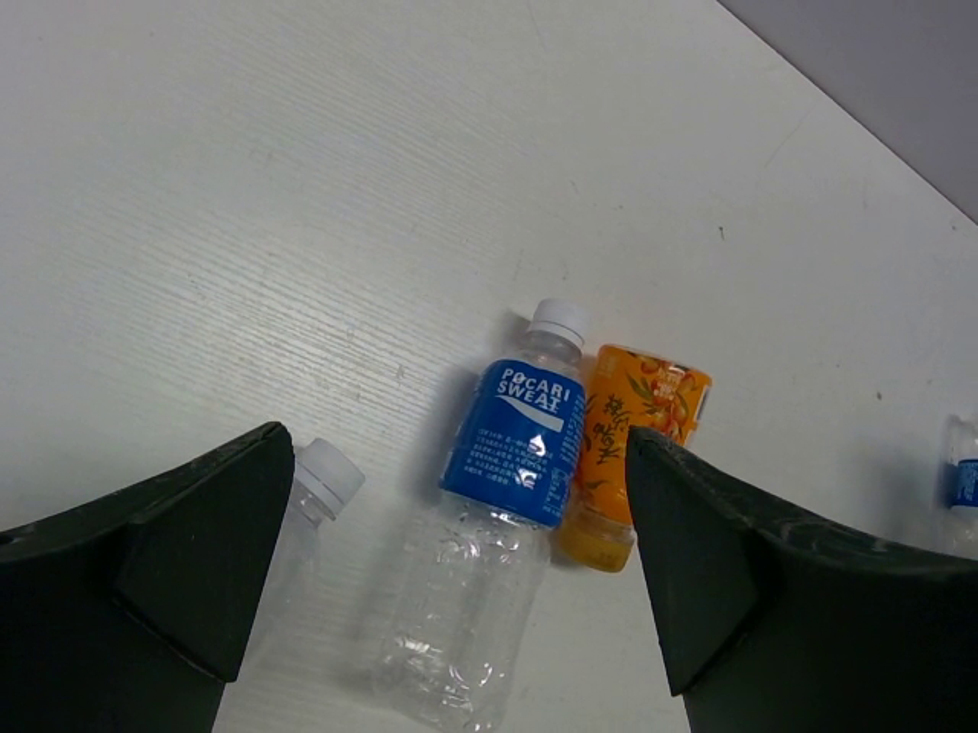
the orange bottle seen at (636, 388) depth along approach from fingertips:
0.10 m.
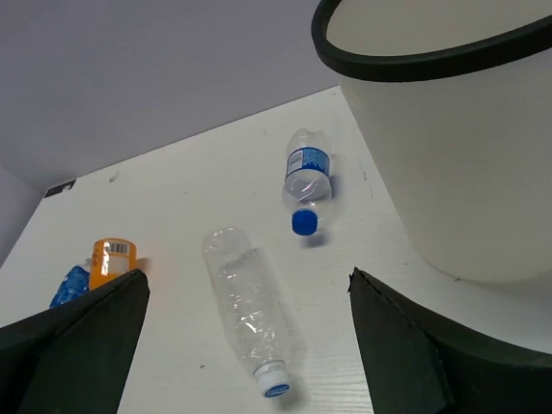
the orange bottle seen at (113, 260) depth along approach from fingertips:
0.24 m.
